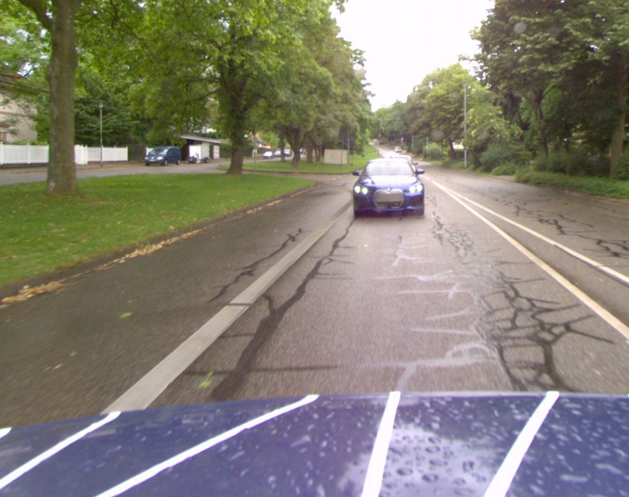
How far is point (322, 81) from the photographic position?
25.0 metres

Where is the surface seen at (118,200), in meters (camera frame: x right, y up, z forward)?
(-5.31, 1.47, 14.31)

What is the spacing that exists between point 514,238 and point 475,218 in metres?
2.78

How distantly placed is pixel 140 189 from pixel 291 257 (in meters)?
11.5

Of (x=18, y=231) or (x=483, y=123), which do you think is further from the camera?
(x=483, y=123)

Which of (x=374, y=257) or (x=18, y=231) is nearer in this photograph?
(x=374, y=257)

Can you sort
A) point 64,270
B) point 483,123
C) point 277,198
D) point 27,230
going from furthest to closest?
point 483,123 > point 277,198 > point 27,230 > point 64,270

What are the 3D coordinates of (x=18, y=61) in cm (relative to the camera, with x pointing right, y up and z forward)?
(-1705, 1118, 2941)

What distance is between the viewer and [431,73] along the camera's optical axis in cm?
5304

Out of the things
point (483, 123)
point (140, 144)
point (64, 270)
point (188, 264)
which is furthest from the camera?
point (140, 144)

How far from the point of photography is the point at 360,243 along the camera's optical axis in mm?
9180

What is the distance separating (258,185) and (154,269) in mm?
14072

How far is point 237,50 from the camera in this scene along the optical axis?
2066 centimetres

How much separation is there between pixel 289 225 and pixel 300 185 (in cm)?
1150

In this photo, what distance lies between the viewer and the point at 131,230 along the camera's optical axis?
10.6m

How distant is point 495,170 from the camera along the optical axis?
106ft

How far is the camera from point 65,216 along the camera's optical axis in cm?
1163

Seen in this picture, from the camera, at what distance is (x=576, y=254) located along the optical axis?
709cm

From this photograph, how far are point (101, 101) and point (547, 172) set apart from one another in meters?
33.0

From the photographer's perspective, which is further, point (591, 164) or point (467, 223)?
point (591, 164)

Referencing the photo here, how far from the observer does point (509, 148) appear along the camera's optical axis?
34.1m

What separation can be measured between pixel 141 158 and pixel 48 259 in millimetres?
46328

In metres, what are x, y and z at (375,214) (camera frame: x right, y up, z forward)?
(1.56, 0.83, 11.46)
